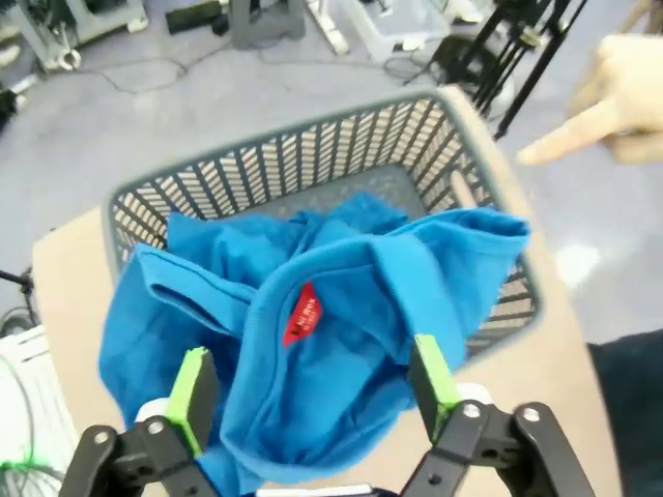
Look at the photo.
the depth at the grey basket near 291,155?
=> approximately 32.2 centimetres
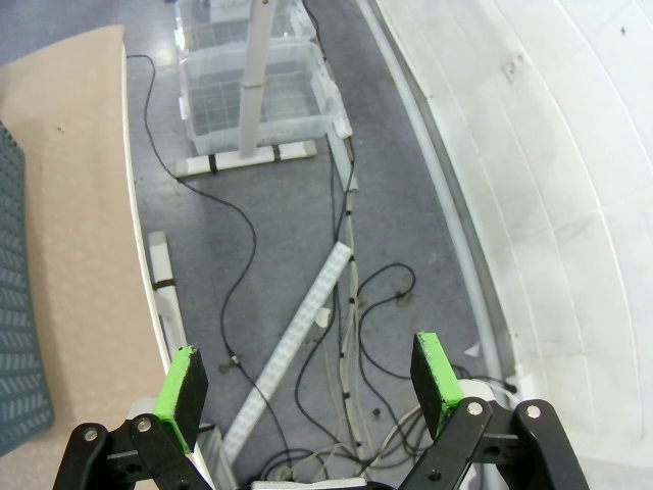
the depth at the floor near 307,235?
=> approximately 125.4 centimetres
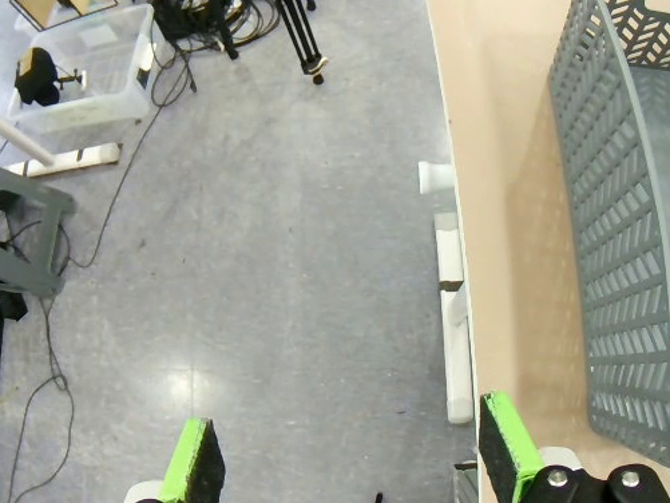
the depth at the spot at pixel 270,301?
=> approximately 121.6 centimetres
